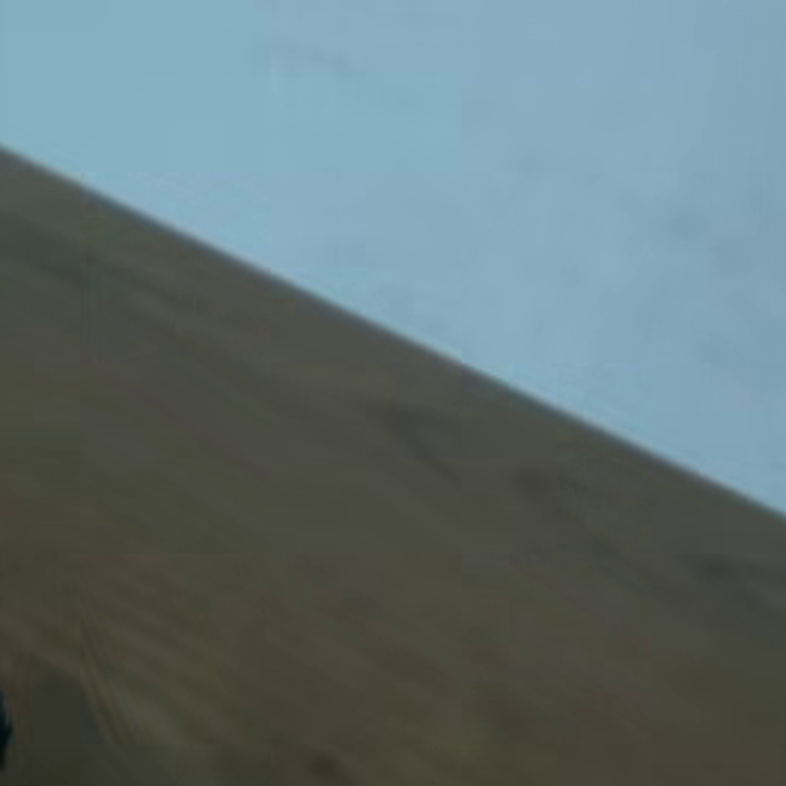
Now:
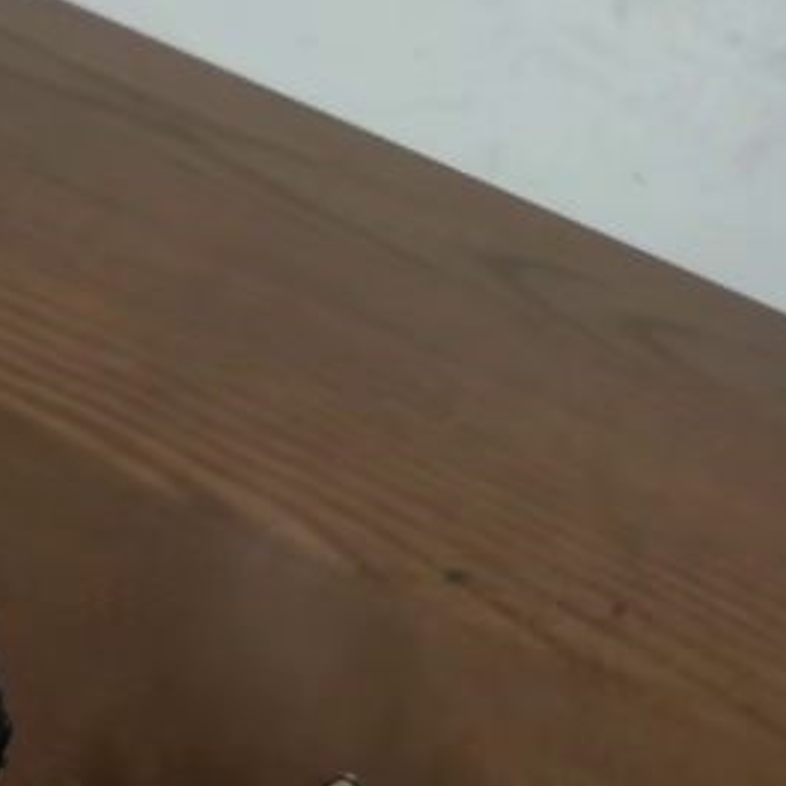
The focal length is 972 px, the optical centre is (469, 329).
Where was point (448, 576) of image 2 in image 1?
[307, 765]
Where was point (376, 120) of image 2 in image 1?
[280, 268]
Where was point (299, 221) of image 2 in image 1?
[189, 373]
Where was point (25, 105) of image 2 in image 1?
out of view
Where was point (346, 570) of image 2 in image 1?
[198, 760]
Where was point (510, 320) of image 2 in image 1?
[399, 479]
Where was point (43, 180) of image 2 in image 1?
out of view
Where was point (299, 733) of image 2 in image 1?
out of view
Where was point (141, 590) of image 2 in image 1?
out of view
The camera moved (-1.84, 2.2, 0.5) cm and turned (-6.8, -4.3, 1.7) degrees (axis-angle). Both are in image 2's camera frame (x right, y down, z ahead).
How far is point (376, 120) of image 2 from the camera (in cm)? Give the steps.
Match in image 1: (280, 268)
Lens distortion: small
Without the rotation = (280, 268) rotated by (6.8, 4.3, -1.7) degrees = (349, 157)
Parallax in y = 157 - 120 = 37 px
Pixels from centre = 157 - 329 = -172 px
Depth = (focal length × move down - pixels from centre × move ahead) / parallax = (972 × 2.2 - (-172) × 0.5) / 37 = (2138.4 - (-86)) / 37 = 2224.4 / 37 = 60.1 cm
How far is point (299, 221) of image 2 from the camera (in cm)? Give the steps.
Match in image 1: (189, 373)
Lens distortion: small
Without the rotation = (189, 373) rotated by (6.8, 4.3, -1.7) degrees = (266, 265)
Parallax in y = 265 - 221 = 44 px
Pixels from centre = 265 - 329 = -64 px
Depth = (focal length × move down - pixels from centre × move ahead) / parallax = (972 × 2.2 - (-64) × 0.5) / 44 = (2138.4 - (-32)) / 44 = 2170.4 / 44 = 49.3 cm
